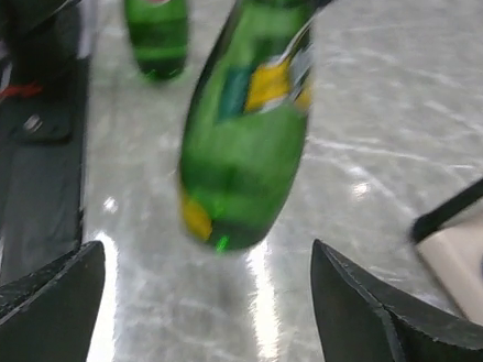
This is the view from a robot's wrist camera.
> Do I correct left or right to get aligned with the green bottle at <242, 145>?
right
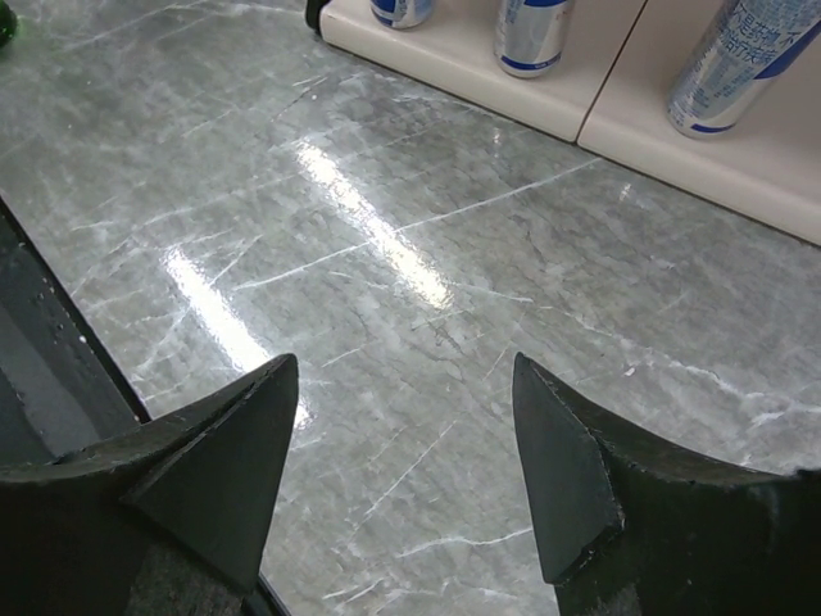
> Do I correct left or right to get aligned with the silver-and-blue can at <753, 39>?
right
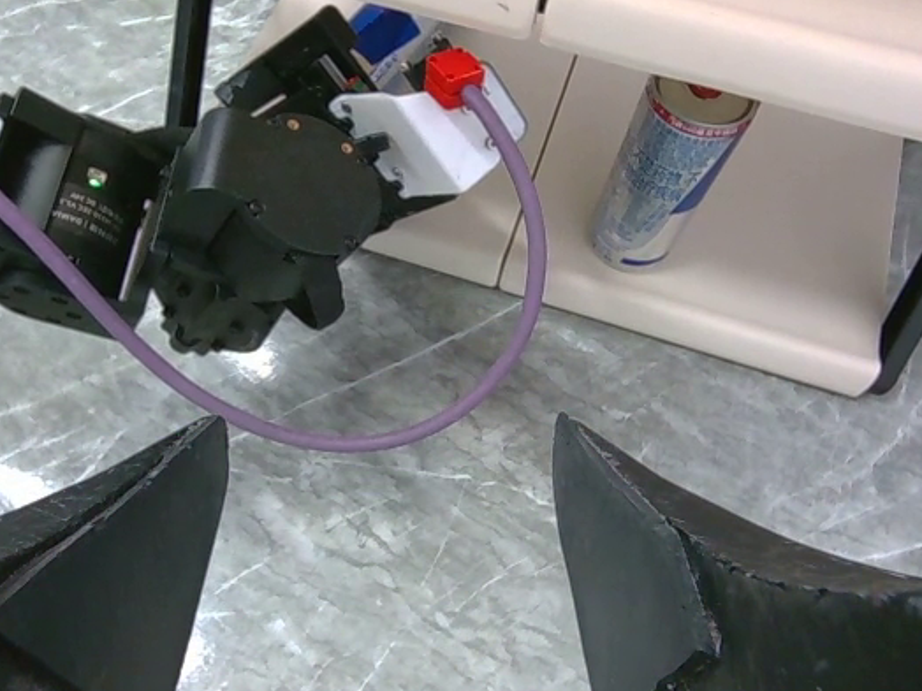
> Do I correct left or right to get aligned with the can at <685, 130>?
right
